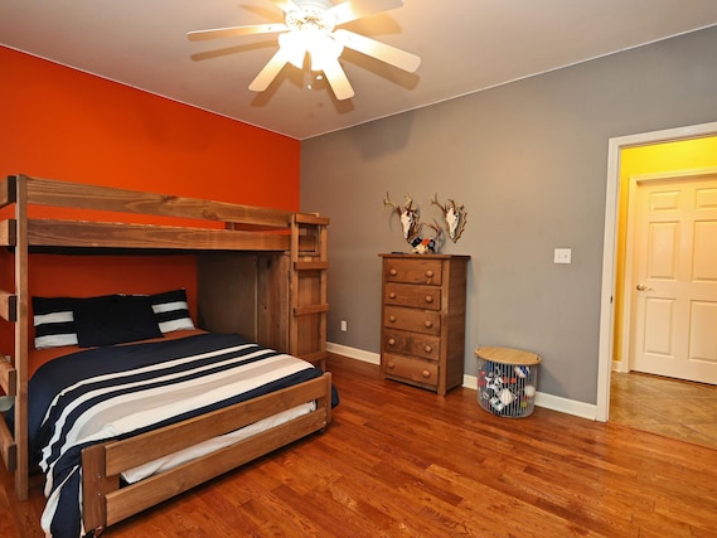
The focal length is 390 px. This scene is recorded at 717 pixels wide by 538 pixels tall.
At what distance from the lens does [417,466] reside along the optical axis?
215cm

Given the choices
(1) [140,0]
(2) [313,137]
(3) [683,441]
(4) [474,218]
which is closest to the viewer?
(1) [140,0]

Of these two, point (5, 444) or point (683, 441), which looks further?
point (683, 441)

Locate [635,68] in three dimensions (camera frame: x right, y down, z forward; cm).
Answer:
(184, -133, 264)

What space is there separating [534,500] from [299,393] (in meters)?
1.33

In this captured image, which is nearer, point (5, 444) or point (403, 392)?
point (5, 444)

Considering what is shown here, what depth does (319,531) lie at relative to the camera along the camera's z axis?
1.64 meters

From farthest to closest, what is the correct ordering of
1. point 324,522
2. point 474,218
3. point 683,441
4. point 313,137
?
point 313,137 → point 474,218 → point 683,441 → point 324,522

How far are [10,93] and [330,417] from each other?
10.5ft

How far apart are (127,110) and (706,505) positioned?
4571 millimetres

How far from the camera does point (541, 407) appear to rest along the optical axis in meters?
3.04

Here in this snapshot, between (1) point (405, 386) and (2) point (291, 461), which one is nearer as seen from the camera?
(2) point (291, 461)

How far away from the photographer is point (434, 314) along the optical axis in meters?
3.20

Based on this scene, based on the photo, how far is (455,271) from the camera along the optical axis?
325cm

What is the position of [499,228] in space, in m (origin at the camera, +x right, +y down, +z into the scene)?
(1.17, -0.34, 3.27)

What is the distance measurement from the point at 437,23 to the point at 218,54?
5.01ft

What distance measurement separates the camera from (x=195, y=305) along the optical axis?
3820 mm

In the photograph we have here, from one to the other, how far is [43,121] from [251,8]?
6.11 ft

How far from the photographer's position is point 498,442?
2.46 m

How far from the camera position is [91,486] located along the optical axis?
4.90 ft

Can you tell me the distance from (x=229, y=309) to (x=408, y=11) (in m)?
2.69

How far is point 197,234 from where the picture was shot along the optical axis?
234 centimetres

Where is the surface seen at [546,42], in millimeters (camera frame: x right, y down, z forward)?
(1228, -1488, 2577)
